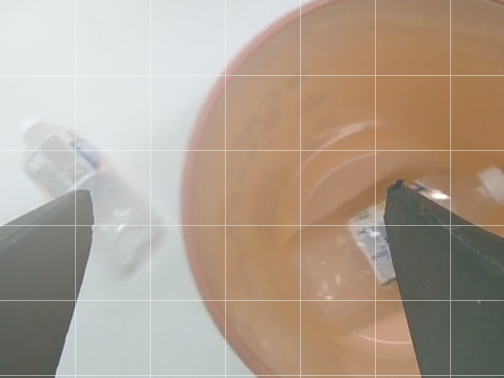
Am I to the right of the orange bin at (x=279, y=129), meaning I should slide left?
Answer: No.
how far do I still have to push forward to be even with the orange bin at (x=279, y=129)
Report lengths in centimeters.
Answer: Around 16.4 centimeters forward.
